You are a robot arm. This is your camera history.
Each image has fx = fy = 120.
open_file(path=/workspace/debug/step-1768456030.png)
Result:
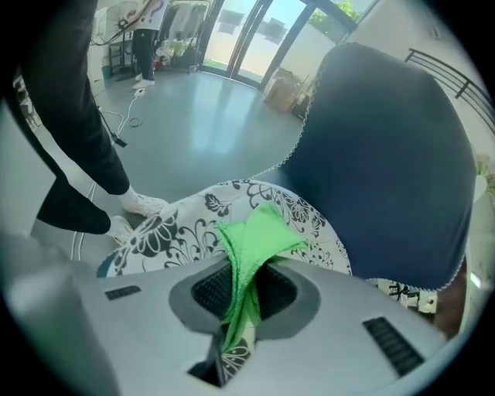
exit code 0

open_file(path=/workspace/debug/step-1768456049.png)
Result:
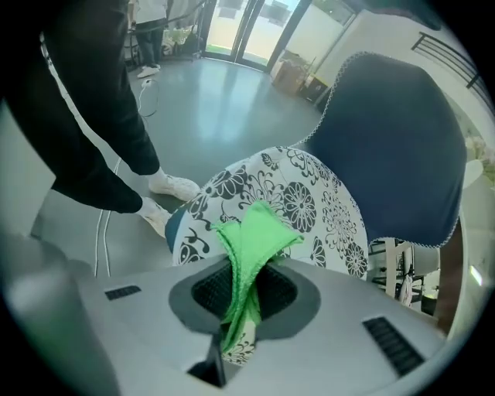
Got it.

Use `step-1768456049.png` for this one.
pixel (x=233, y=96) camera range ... 104cm
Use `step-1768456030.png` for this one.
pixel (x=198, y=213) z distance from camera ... 13cm
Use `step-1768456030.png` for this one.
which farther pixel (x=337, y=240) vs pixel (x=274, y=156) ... pixel (x=274, y=156)
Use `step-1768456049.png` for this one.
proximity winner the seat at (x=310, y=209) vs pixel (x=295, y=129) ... the seat at (x=310, y=209)
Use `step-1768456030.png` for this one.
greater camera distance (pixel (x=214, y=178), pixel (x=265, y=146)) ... pixel (x=265, y=146)
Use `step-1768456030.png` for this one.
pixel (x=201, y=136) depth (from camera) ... 79cm
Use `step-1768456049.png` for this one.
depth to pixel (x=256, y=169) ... 18cm
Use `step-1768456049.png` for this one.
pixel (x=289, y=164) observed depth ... 20cm
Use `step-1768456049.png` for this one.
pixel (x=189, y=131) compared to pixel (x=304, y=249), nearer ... pixel (x=304, y=249)
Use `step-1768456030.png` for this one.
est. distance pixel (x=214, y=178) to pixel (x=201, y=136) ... 40cm
